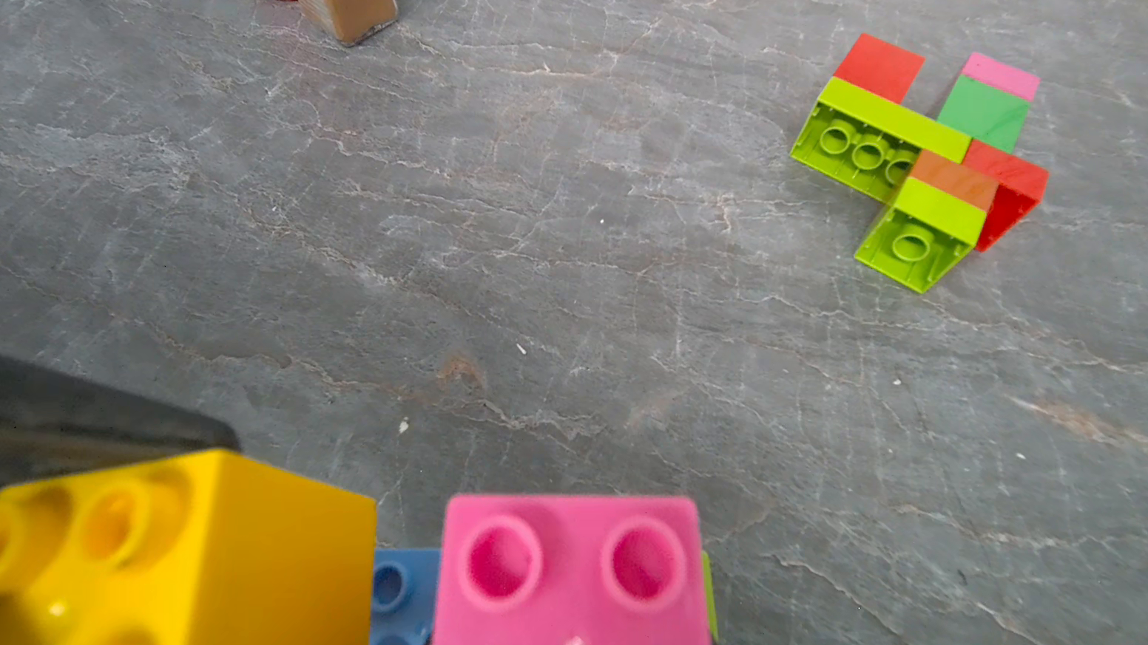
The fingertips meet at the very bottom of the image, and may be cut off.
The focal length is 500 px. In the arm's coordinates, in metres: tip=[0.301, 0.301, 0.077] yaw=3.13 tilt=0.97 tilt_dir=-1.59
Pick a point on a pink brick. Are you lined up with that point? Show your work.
Pink brick: at (569, 635)
Where the gripper would land if lowered vertically: (568, 622)
Error right in the picture ~ -0.001 m
Error up in the picture ~ -0.002 m
Picture right, in the arm's axes = (cos(yaw), sin(yaw)) = (cos(3.13), sin(3.13)) = (-1.000, 0.012)
Picture up, in the arm's axes = (-sin(yaw), cos(yaw)) = (-0.012, -1.000)
Move = error right * picture right + error up * picture up = -0.001 * (-1.000, 0.012) + (-0.002) * (-0.012, -1.000) = (0.001, 0.002) m
Target = tip + move = (0.301, 0.301) + (0.001, 0.002) = (0.302, 0.303) m
Length of the move = sqrt(0.001**2 + 0.002**2) = 0.002 m
Lined up (within 0.02 m)? 0.002 < 0.02, so yes
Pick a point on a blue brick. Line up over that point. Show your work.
Blue brick: at (397, 611)
Where the gripper would land if lowered vertically: (568, 622)
Error right in the picture ~ -0.036 m
Error up in the picture ~ 0.002 m
Picture right, in the arm's axes = (cos(yaw), sin(yaw)) = (cos(3.13), sin(3.13)) = (-1.000, 0.012)
Picture up, in the arm's axes = (-sin(yaw), cos(yaw)) = (-0.012, -1.000)
Move = error right * picture right + error up * picture up = -0.036 * (-1.000, 0.012) + 0.002 * (-0.012, -1.000) = (0.036, -0.002) m
Target = tip + move = (0.301, 0.301) + (0.036, -0.002) = (0.337, 0.299) m
Length of the move = sqrt(0.036**2 + (-0.002)**2) = 0.036 m
Lined up before moving (within 0.02 m)? 0.036 >= 0.02, so no
